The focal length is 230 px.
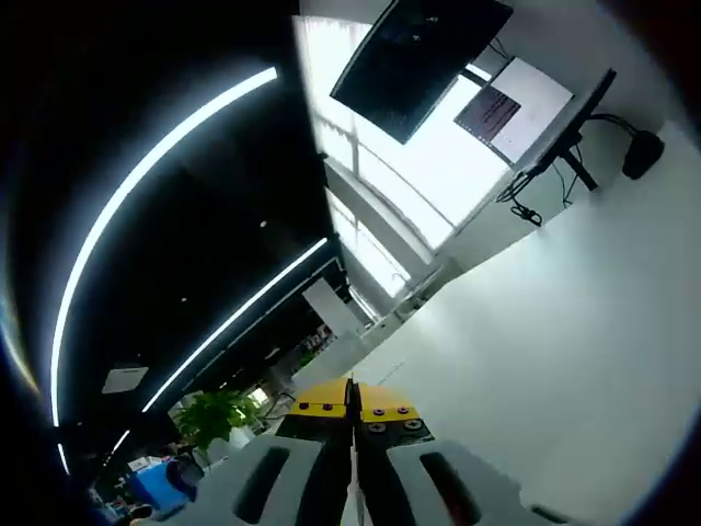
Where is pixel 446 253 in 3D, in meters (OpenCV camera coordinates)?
(0.711, -0.144, 1.924)

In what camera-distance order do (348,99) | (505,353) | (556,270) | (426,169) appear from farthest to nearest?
(426,169) → (348,99) → (556,270) → (505,353)

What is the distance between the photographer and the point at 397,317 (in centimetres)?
280.6

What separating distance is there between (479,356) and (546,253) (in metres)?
0.223

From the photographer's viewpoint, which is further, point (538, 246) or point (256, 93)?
point (256, 93)

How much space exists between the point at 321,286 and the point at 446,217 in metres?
4.272

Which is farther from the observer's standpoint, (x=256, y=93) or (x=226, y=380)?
(x=226, y=380)

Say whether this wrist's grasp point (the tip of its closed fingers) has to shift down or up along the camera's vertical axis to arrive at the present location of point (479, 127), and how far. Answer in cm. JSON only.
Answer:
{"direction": "up", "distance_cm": 47.1}

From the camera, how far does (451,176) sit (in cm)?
132.0

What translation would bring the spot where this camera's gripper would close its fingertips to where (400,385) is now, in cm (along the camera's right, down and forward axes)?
(5.2, 14.5, 24.1)

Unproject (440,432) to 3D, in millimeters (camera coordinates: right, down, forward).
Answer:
(70, 148, 166)

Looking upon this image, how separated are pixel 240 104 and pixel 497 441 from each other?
249.0cm

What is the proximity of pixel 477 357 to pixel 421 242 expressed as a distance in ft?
6.627

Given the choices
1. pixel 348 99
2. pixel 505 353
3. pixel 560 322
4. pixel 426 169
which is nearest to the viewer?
pixel 560 322

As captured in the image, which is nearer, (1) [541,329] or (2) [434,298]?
(1) [541,329]

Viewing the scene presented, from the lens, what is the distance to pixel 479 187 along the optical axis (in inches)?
47.38

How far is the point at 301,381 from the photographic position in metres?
1.103

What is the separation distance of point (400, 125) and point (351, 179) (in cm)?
184.7

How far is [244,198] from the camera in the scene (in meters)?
2.430

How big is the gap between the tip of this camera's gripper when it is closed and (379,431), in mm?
63

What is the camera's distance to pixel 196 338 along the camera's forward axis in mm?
3309

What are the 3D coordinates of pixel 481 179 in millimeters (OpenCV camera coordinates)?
(675, -525, 1145)

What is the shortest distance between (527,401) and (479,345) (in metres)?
0.155

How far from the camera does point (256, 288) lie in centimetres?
389.2

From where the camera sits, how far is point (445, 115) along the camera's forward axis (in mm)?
1018

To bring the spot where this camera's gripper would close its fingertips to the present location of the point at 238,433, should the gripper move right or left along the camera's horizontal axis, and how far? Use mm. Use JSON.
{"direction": "left", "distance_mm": 519}

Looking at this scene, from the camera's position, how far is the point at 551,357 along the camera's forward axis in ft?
0.436
